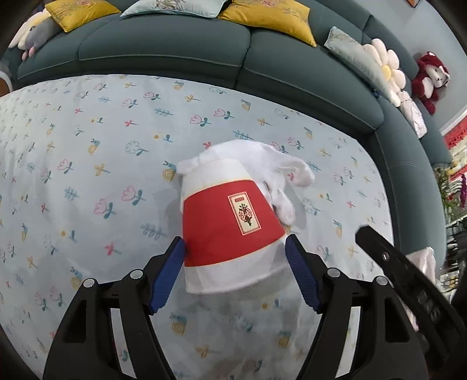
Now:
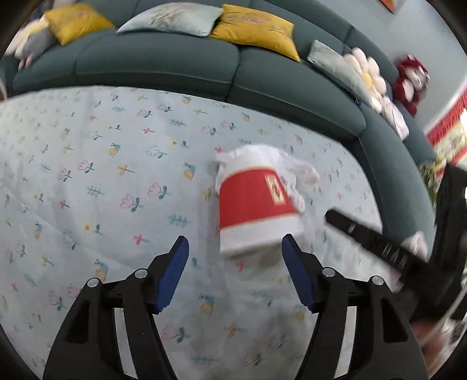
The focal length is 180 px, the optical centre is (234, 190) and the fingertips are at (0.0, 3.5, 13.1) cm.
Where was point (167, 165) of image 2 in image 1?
[146, 163]
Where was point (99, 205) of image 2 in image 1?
[74, 210]
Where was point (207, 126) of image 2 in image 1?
[197, 115]
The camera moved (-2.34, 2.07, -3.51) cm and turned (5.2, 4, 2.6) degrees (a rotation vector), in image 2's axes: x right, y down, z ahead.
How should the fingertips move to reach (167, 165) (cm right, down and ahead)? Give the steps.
Match in image 1: (146, 163)
Lens distortion: too large to triangulate
Depth by eye ~ 18.8 cm
Right of the camera ~ -7.3 cm
Down from the camera ~ -2.8 cm
From the fingertips = (right, down, depth) - fingertips = (-7.3, -2.8, 18.8) - (0.0, 3.5, 13.1) = (-7.3, -6.3, 5.7) cm
Between the fingers? no
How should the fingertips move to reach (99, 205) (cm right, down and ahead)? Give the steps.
Match in image 1: (74, 210)
Lens distortion: too large to triangulate
Depth by eye ~ 14.1 cm
Right of the camera ~ -13.4 cm
Down from the camera ~ 1.5 cm
From the fingertips = (right, down, depth) - fingertips = (-13.4, 1.5, 14.1) - (0.0, 3.5, 13.1) = (-13.4, -2.0, 1.0) cm
Between the fingers? no
